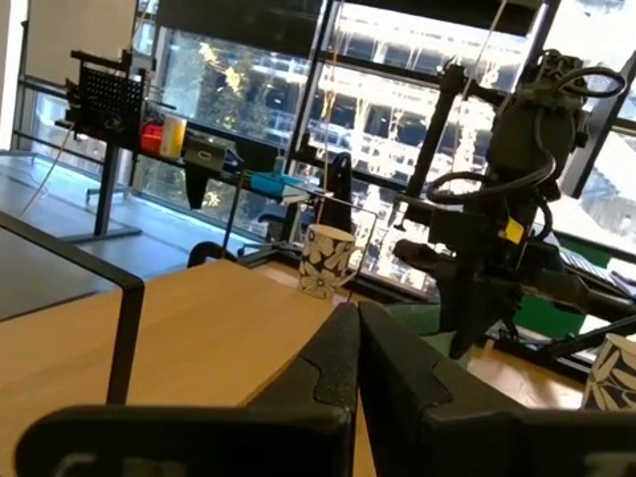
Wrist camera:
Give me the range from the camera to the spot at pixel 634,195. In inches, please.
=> 123.3 in
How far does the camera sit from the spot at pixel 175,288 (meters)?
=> 0.490 m
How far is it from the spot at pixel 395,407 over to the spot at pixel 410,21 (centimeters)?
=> 363.3 cm
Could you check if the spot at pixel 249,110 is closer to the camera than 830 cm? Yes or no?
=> yes
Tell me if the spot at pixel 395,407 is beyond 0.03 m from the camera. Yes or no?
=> yes
